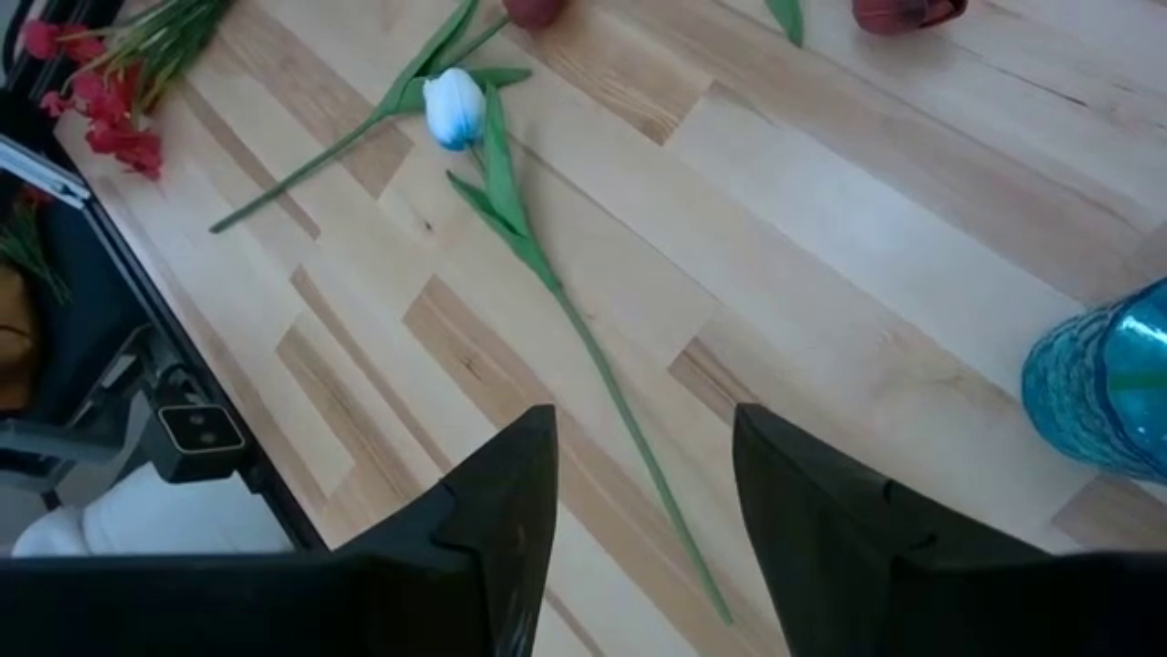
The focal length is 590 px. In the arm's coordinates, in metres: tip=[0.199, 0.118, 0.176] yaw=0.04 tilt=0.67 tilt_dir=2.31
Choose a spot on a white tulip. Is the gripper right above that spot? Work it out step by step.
White tulip: pixel (456, 101)
Spot straight below the gripper: (797, 416)
Gap right in the picture ~ -0.174 m
Gap up in the picture ~ 0.178 m
Picture right, in the arm's axes = (cos(yaw), sin(yaw)) = (cos(0.04), sin(0.04)) = (0.999, 0.040)
Picture up, in the arm's axes = (-sin(yaw), cos(yaw)) = (-0.040, 0.999)
Move = gap right * picture right + gap up * picture up = -0.174 * (0.999, 0.040) + 0.178 * (-0.040, 0.999) = (-0.181, 0.171) m
Goal = tip + move = (0.199, 0.118) + (-0.181, 0.171) = (0.018, 0.289) m
Distance to move = sqrt((-0.181)**2 + 0.171**2) = 0.249 m
Lined up (within 0.02 m)? 0.249 >= 0.02, so no
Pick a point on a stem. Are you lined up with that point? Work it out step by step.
Stem: pixel (557, 291)
Spot straight below the gripper: (797, 416)
Gap right in the picture ~ -0.123 m
Gap up in the picture ~ 0.068 m
Picture right, in the arm's axes = (cos(yaw), sin(yaw)) = (cos(0.04), sin(0.04)) = (0.999, 0.040)
Picture up, in the arm's axes = (-sin(yaw), cos(yaw)) = (-0.040, 0.999)
Move = gap right * picture right + gap up * picture up = -0.123 * (0.999, 0.040) + 0.068 * (-0.040, 0.999) = (-0.126, 0.063) m
Goal = tip + move = (0.199, 0.118) + (-0.126, 0.063) = (0.073, 0.181) m
Distance to move = sqrt((-0.126)**2 + 0.063**2) = 0.141 m
Lined up (within 0.02 m)? 0.141 >= 0.02, so no
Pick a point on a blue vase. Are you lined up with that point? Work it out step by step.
Blue vase: pixel (1096, 364)
Spot straight below the gripper: (797, 416)
Gap right in the picture ~ 0.092 m
Gap up in the picture ~ 0.016 m
Picture right, in the arm's axes = (cos(yaw), sin(yaw)) = (cos(0.04), sin(0.04)) = (0.999, 0.040)
Picture up, in the arm's axes = (-sin(yaw), cos(yaw)) = (-0.040, 0.999)
Move = gap right * picture right + gap up * picture up = 0.092 * (0.999, 0.040) + 0.016 * (-0.040, 0.999) = (0.091, 0.020) m
Goal = tip + move = (0.199, 0.118) + (0.091, 0.020) = (0.290, 0.138) m
Distance to move = sqrt(0.091**2 + 0.020**2) = 0.093 m
Lined up (within 0.02 m)? 0.093 >= 0.02, so no
